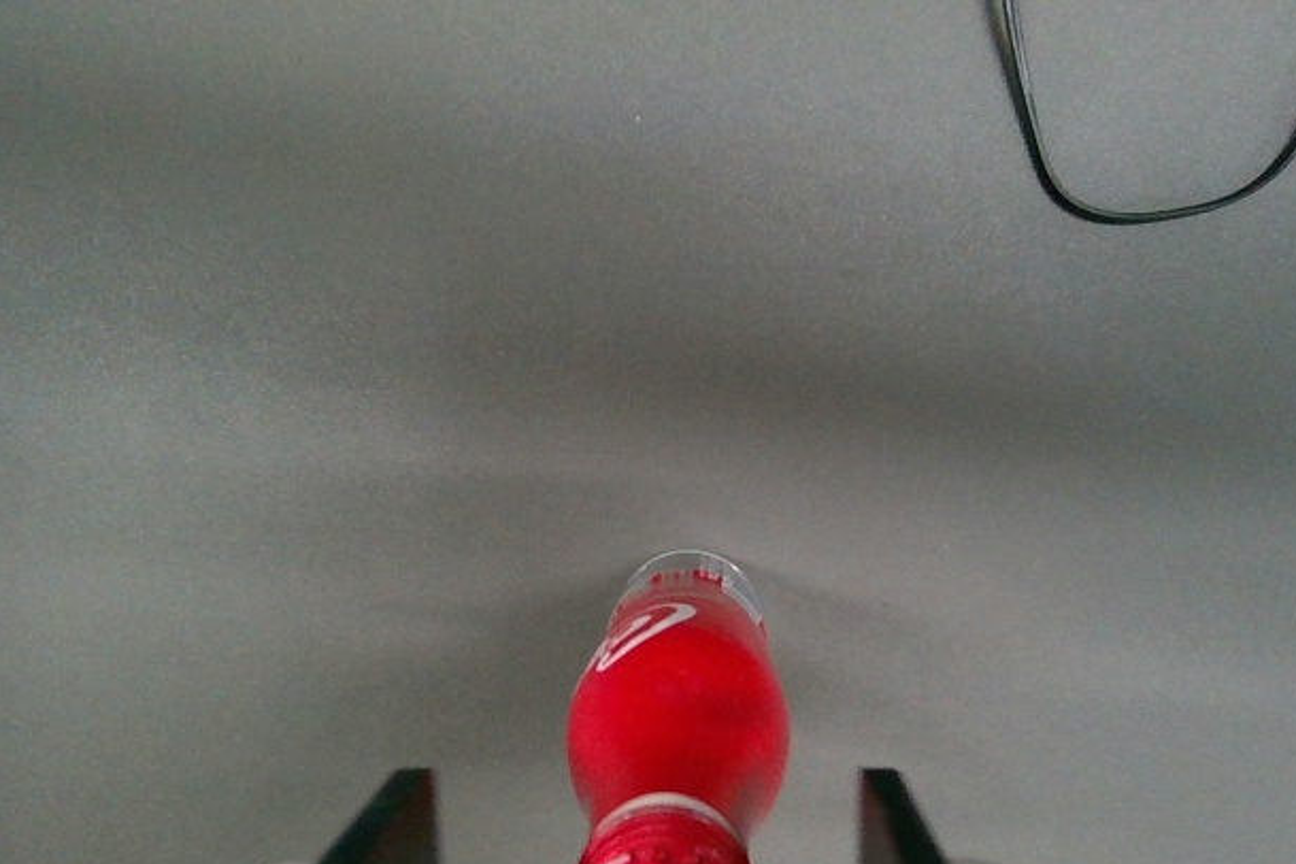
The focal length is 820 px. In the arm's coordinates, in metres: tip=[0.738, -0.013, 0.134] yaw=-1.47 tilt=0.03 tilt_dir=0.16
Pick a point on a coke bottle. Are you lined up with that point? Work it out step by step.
Coke bottle: at (675, 739)
Where the gripper would land: (637, 793)
Gap right in the image ≈ 0.007 m
Gap up in the image ≈ 0.012 m
Image right, in the arm's axes = (cos(yaw), sin(yaw)) = (cos(-1.47), sin(-1.47)) = (0.101, -0.995)
Image up, in the arm's axes = (-sin(yaw), cos(yaw)) = (0.995, 0.101)
Move = gap right * image right + gap up * image up = 0.007 * (0.101, -0.995) + 0.012 * (0.995, 0.101) = (0.013, -0.006) m
Goal = tip + move = (0.738, -0.013) + (0.013, -0.006) = (0.751, -0.019) m
Length of the move = sqrt(0.013^2 + (-0.006)^2) = 0.014 m
Lined up (within 0.02 m)? 0.014 < 0.02, so yes
